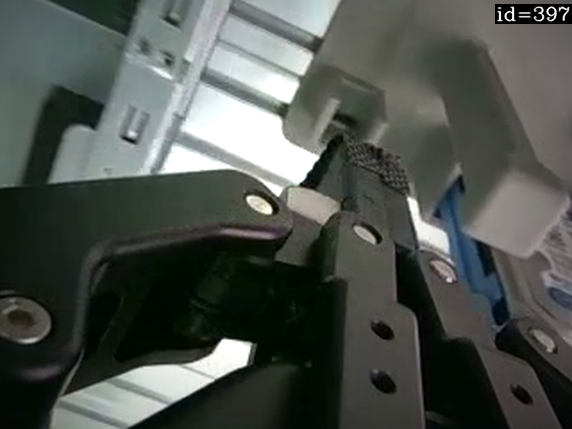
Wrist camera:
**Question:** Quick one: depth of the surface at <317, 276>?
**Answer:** around 10.9 centimeters

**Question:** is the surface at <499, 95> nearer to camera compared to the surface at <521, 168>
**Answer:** no

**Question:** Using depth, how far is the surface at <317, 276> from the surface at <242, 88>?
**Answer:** around 27.9 centimeters

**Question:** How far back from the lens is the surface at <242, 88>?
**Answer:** around 37.6 centimeters

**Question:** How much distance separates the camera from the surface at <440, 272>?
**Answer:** around 12.4 centimeters

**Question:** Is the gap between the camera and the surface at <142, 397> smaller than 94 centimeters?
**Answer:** yes

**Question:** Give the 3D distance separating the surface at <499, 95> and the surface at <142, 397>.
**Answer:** around 32.8 centimeters

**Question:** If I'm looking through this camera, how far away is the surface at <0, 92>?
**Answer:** around 21.3 centimeters

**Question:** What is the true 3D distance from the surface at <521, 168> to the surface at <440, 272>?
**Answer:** around 12.0 centimeters

